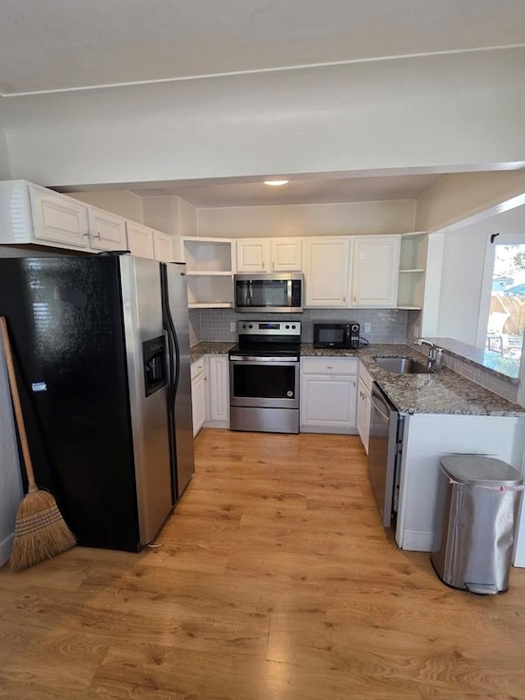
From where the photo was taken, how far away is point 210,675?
145 centimetres

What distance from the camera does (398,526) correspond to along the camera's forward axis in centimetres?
217

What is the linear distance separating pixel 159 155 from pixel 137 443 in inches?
66.7

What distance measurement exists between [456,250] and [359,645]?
12.0 ft

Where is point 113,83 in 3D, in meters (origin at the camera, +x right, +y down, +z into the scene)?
(-0.75, -1.35, 1.62)

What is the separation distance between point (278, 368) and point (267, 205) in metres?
1.94

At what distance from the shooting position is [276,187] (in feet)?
10.3

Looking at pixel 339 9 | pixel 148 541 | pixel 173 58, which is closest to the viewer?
pixel 339 9

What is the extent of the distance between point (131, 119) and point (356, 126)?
4.16 feet

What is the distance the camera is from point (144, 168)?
6.27 ft

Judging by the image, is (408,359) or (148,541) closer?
(148,541)

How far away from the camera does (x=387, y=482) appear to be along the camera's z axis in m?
2.20

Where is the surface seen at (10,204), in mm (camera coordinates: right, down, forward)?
(-1310, -761, 1684)

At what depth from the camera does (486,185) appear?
7.36 feet

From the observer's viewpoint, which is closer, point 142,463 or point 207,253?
point 142,463

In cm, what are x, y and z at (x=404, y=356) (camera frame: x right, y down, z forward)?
(141, 6, 333)

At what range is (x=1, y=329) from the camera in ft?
6.18

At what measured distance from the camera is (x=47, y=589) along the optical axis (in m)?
1.85

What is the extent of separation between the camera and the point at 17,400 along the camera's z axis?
6.30 ft

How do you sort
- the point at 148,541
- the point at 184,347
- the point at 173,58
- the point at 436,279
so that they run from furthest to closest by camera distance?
the point at 436,279 → the point at 184,347 → the point at 148,541 → the point at 173,58

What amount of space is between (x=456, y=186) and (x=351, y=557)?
2832mm

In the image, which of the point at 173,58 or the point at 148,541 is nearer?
the point at 173,58

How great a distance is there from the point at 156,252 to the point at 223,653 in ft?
9.48
